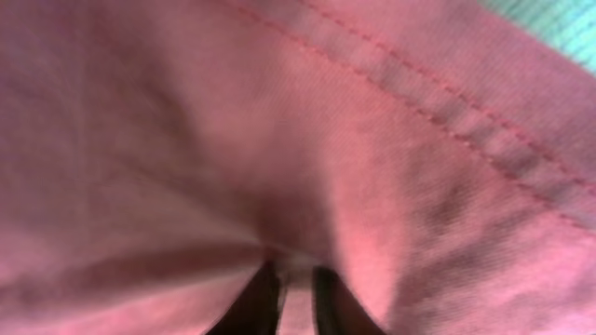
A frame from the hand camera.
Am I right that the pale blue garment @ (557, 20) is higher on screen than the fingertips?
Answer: yes
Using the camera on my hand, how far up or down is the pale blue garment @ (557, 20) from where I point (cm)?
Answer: 7 centimeters up
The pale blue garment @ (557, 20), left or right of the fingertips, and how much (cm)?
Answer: 4 centimeters to the right
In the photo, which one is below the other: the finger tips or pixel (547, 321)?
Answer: pixel (547, 321)
